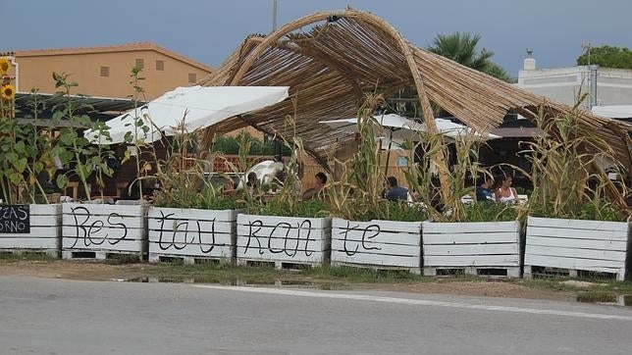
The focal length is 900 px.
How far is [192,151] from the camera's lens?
65.3 feet

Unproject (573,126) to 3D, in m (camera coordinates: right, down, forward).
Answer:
(3.58, -0.70, 12.48)

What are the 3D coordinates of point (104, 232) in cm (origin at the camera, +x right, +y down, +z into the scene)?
(-317, 83, 1345)

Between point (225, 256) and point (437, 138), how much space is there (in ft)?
11.3

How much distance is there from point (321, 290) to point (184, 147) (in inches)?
164

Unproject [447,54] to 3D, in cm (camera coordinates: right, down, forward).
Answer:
(563, -525, 3828)

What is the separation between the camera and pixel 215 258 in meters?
12.9

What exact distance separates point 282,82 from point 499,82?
571 centimetres

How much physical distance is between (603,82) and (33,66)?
25.5 metres

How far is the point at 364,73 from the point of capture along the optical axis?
64.4ft

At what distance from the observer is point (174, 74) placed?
45.6m

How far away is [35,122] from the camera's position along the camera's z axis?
1402cm

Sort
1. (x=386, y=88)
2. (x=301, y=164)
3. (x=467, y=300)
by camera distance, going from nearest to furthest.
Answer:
(x=467, y=300)
(x=301, y=164)
(x=386, y=88)

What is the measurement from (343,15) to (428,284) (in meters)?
6.58

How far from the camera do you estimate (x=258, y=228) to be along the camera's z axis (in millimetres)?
12750

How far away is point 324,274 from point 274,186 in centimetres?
274

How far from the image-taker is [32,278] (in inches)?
461

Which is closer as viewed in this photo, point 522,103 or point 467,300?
point 467,300

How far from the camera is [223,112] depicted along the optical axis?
15.3 metres

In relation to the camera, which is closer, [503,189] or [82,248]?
[82,248]

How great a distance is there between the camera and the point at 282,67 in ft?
63.0

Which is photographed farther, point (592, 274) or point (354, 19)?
point (354, 19)

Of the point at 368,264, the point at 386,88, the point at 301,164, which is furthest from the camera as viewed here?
the point at 386,88
